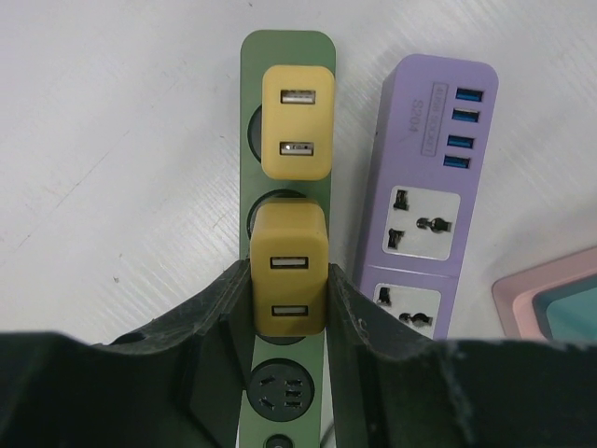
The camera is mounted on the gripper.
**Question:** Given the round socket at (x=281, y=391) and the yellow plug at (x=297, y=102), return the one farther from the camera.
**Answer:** round socket

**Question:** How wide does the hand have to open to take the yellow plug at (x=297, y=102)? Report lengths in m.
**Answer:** 0.025

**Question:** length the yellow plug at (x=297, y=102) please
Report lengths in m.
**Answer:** 0.039

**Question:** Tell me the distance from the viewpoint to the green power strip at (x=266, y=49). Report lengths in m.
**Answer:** 0.168

